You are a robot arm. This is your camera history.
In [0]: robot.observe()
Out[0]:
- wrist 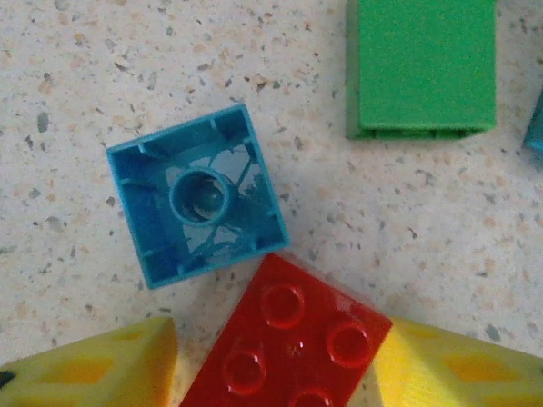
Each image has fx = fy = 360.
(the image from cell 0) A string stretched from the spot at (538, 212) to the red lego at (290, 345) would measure 76 mm.
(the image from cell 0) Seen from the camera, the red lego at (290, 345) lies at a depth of 76 mm.
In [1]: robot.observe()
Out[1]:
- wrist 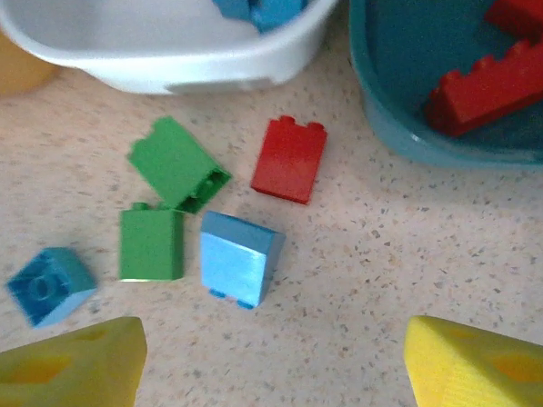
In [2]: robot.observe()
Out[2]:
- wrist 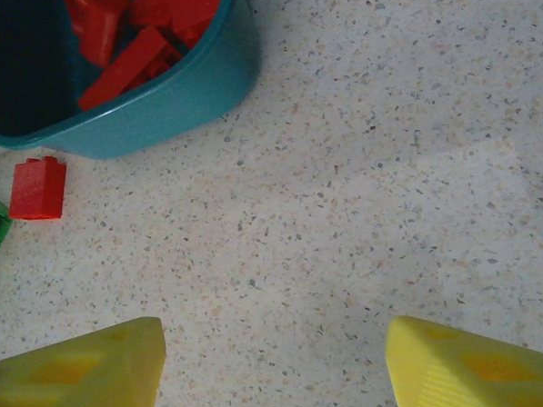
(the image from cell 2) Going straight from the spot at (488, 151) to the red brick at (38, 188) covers 266 mm.
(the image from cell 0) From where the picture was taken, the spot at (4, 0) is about 98 mm away.
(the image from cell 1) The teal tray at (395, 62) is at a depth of 191 mm.
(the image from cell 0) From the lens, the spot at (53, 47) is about 98 mm away.
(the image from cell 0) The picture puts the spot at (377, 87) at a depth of 82 mm.
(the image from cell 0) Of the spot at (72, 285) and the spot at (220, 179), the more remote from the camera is the spot at (72, 285).
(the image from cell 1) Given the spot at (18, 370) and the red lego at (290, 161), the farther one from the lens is the red lego at (290, 161).
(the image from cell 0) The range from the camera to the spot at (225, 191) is 76 mm.
